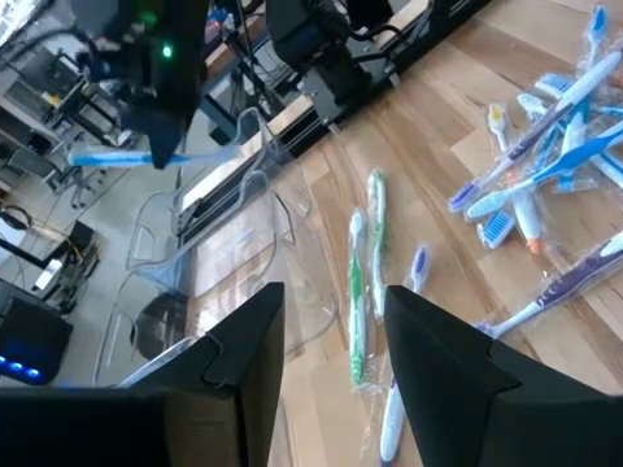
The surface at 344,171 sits 548 millimeters from the camera.
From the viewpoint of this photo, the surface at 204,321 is 555 millimeters away.
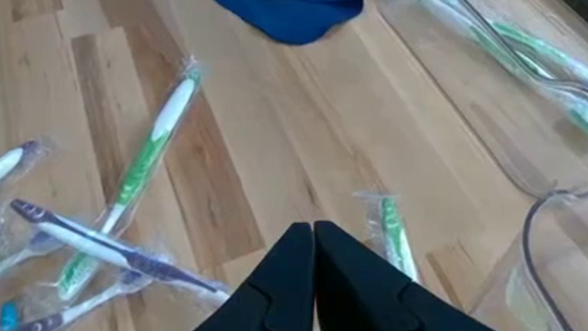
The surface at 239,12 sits 396 millimeters from the camera.
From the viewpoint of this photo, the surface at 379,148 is 327 millimeters away.
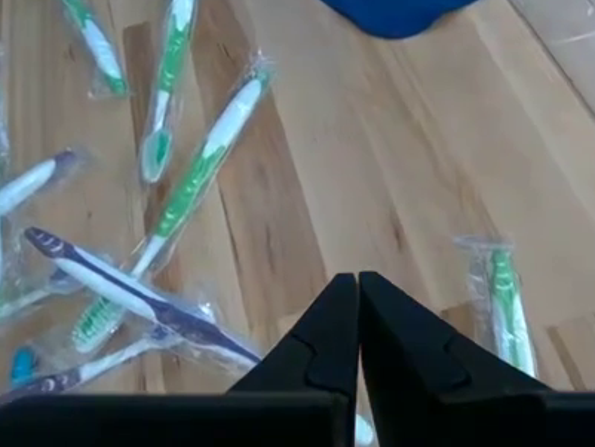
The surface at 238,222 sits 253 millimeters from the camera.
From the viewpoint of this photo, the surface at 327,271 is 235 millimeters away.
